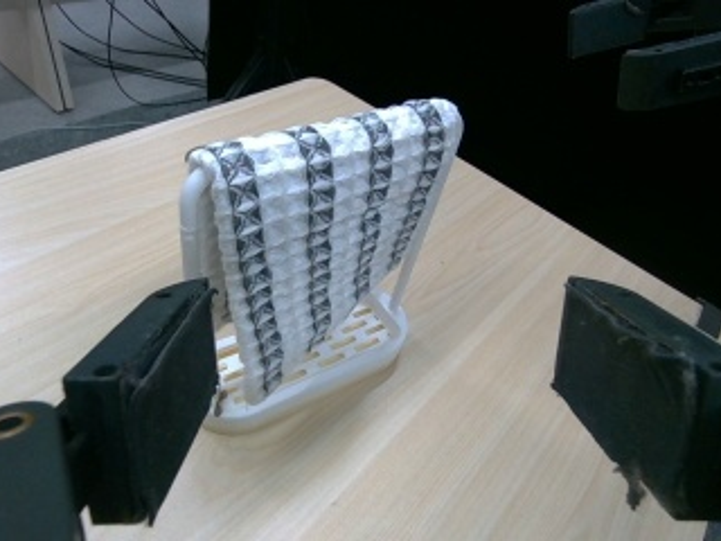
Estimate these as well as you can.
**Question:** Does pixel <647, 503> lie farther from the camera than the cloth at <323, 237>? Reply YES or NO.
**Answer:** YES.

**Question:** At what distance from the camera does pixel <75, 251> appear?
**Answer:** 38.3 cm.

**Question:** What distance is pixel <93, 465> from the camera at?
**Answer:** 6.5 cm.

**Question:** am i right that pixel <199, 388> is further from camera than pixel <715, 25>
Reply YES or NO.
**Answer:** NO.

**Question:** Pick the nearer of pixel <625, 93> and pixel <350, 113>.
**Answer:** Pixel <625, 93>.

**Question:** What is the Euclidean distance between pixel <715, 25> and the cloth at <323, 237>?
**Answer:** 21.8 cm.

**Question:** how far is it pixel <350, 113> to pixel <93, 465>
**Answer:** 60.8 cm.

